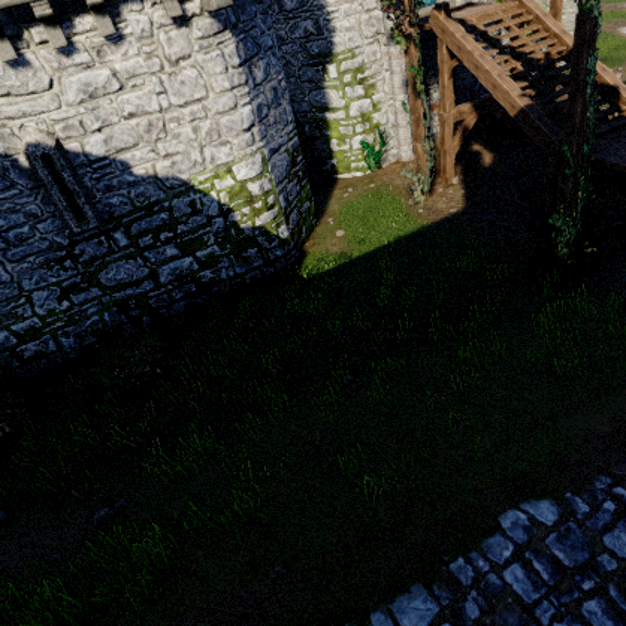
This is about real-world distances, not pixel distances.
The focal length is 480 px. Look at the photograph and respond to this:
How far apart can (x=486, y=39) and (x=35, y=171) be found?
13.1 metres

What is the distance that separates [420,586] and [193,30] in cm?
1185

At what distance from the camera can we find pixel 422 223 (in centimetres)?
1565

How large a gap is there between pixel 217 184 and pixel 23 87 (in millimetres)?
4632

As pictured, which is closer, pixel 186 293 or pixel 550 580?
pixel 550 580

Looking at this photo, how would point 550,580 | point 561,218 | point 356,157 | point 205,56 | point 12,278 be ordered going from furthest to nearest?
1. point 356,157
2. point 12,278
3. point 205,56
4. point 561,218
5. point 550,580

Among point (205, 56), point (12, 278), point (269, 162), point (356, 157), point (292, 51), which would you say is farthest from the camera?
point (356, 157)

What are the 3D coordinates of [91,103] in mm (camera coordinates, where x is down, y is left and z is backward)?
(-4767, 4970, -11061)

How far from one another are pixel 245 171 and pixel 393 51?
8158mm

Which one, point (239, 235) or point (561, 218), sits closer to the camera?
point (561, 218)

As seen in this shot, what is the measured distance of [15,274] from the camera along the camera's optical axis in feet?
40.3

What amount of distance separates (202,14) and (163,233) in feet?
17.8

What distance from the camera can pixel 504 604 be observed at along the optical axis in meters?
4.50

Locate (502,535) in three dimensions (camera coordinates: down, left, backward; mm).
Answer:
(2331, -2009, -4968)

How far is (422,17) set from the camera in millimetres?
16518

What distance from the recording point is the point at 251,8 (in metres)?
12.4

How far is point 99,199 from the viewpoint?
1216 centimetres

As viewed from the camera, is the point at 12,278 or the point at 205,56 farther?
the point at 12,278

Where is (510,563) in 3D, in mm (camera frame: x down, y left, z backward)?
(2509, -1992, -4742)

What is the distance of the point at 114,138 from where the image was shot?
11597 millimetres

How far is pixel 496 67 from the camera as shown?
13.2m

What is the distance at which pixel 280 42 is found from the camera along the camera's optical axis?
1723 centimetres

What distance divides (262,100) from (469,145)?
9550 millimetres
